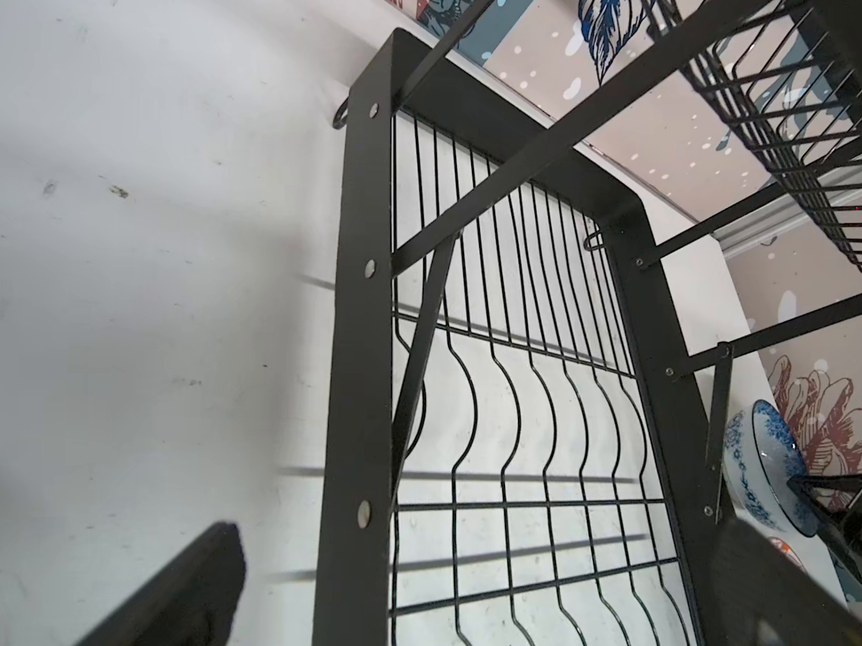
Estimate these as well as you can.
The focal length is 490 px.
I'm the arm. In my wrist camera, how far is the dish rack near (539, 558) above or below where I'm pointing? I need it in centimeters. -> 18.4 down
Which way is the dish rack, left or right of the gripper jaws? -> right
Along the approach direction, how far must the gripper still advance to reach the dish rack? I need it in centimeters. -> 12.1
